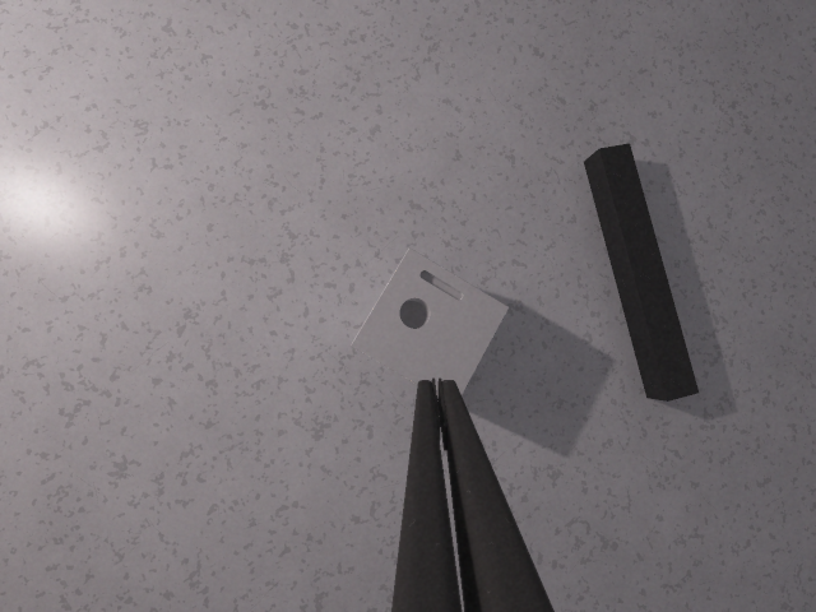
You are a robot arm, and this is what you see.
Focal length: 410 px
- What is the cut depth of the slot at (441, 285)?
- 0.5 cm
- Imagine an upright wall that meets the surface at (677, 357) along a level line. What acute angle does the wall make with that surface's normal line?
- 0 degrees
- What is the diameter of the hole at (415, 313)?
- 1.8 cm
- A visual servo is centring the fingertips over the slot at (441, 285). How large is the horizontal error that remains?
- 5.7 cm
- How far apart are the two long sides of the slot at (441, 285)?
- 0.6 cm
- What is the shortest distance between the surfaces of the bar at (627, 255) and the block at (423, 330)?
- 10.7 cm
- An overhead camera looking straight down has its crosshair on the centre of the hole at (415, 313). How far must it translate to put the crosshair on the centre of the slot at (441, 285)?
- 2.4 cm
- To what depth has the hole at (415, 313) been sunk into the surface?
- 1.4 cm
